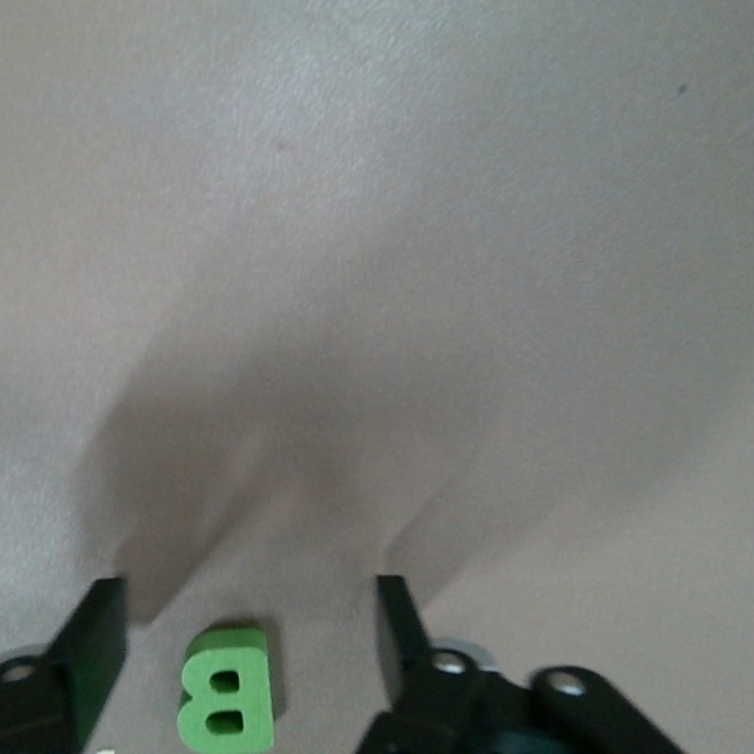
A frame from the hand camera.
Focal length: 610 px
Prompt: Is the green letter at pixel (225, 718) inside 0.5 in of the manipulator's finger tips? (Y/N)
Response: N

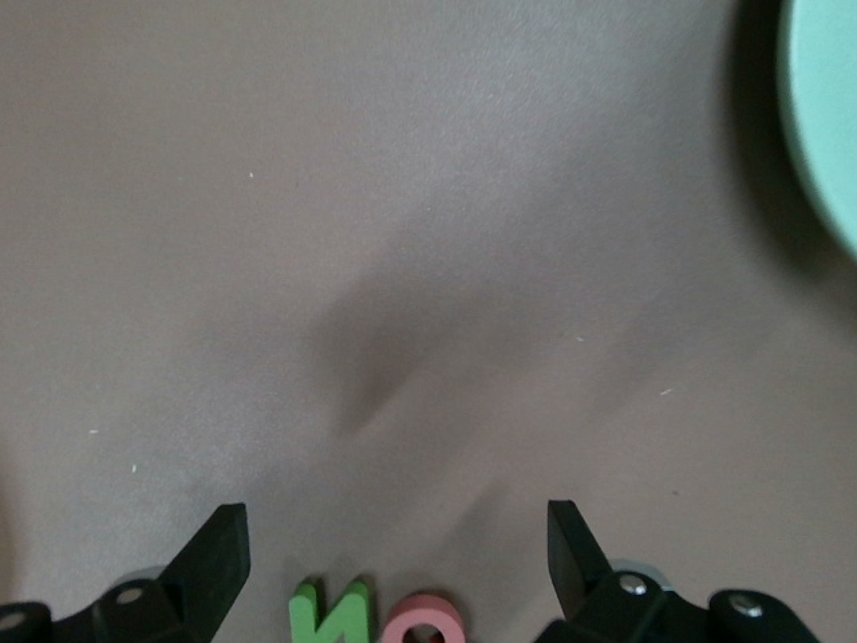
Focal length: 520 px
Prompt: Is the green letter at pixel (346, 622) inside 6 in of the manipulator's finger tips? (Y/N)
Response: Y

